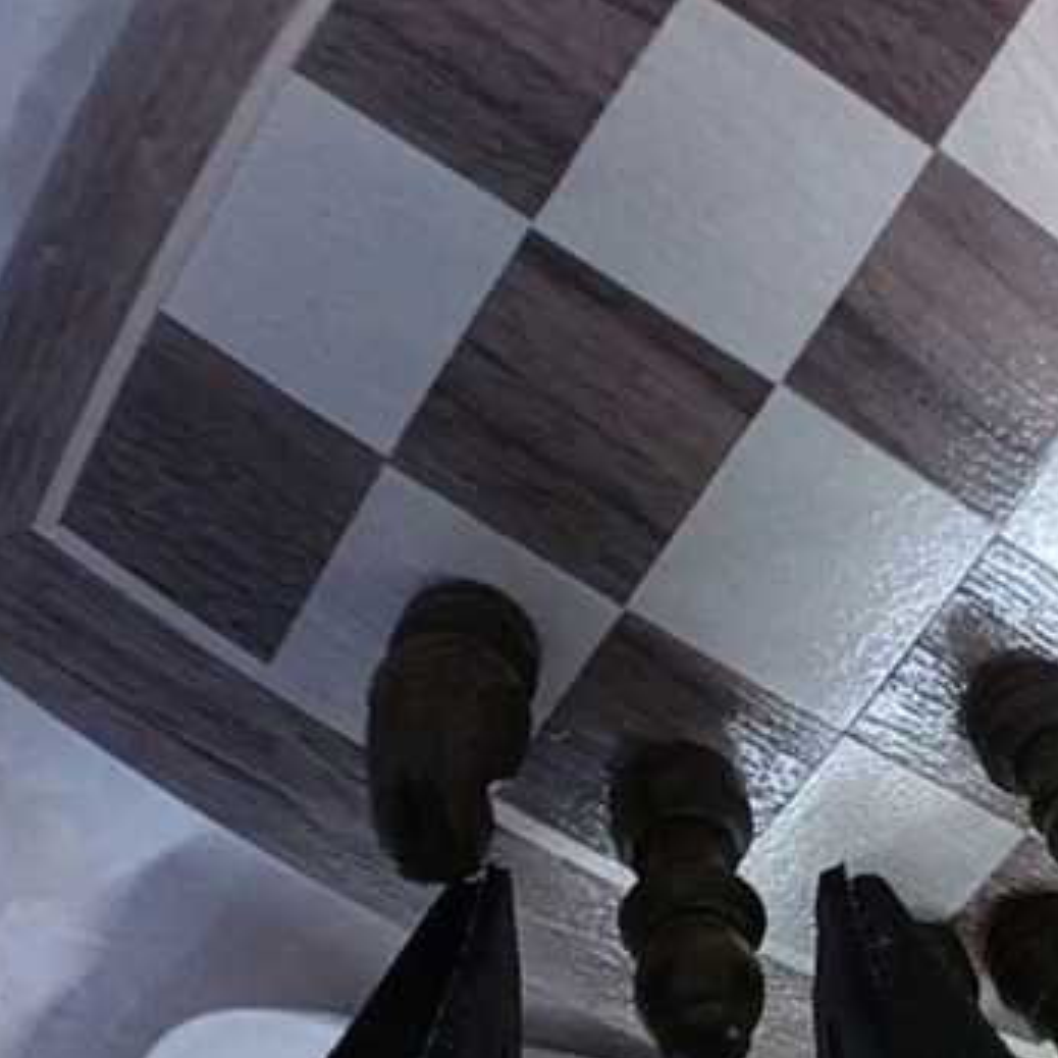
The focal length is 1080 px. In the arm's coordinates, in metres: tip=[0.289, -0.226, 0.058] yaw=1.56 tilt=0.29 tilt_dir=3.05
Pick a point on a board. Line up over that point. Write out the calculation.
Board: pixel (172, 145)
Going straight down, the gripper lands at: (664, 924)
Offset right in the picture ≈ -0.051 m
Offset up in the picture ≈ 0.075 m
Picture right, in the arm's axes = (cos(yaw), sin(yaw)) = (cos(1.56), sin(1.56)) = (0.011, 1.000)
Picture up, in the arm's axes = (-sin(yaw), cos(yaw)) = (-1.000, 0.011)
Move = offset right × picture right + offset up × picture up = -0.051 × (0.011, 1.000) + 0.075 × (-1.000, 0.011) = (-0.076, -0.050) m
Target = tip + move = (0.289, -0.226) + (-0.076, -0.050) = (0.213, -0.276) m
Distance to move = √((-0.076)² + (-0.050)²) = 0.091 m
Lined up already (within 0.02 m)? 0.091 ≥ 0.02, so no
